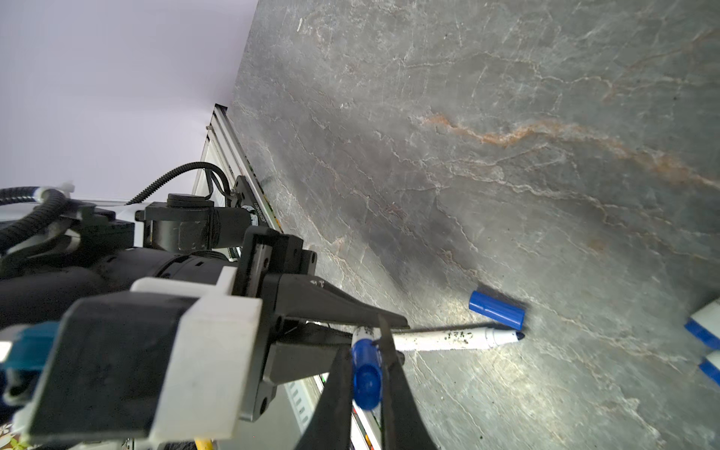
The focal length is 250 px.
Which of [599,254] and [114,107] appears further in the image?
[114,107]

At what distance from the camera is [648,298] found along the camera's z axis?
0.137m

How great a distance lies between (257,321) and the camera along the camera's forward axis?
0.077 m

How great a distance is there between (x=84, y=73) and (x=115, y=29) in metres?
0.094

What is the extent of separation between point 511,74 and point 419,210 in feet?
0.382

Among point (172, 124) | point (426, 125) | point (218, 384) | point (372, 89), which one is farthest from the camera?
point (172, 124)

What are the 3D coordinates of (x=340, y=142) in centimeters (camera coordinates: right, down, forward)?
(-2.9, -8.2, 30.0)

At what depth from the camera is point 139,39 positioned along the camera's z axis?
1.432 ft

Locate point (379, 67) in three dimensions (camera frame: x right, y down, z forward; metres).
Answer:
(0.016, -0.145, 0.263)

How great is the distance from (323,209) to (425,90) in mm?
172

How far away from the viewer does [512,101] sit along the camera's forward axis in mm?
181

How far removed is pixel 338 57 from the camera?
12.00 inches

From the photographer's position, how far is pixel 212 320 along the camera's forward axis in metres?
0.071

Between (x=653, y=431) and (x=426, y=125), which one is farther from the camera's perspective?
(x=426, y=125)

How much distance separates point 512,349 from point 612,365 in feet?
0.169

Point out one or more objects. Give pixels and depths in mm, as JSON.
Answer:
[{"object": "loose cap", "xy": [497, 309], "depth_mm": 176}, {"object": "uncapped pen", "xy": [448, 338], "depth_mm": 196}]

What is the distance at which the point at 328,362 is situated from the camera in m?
0.139

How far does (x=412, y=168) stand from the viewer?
0.770 ft
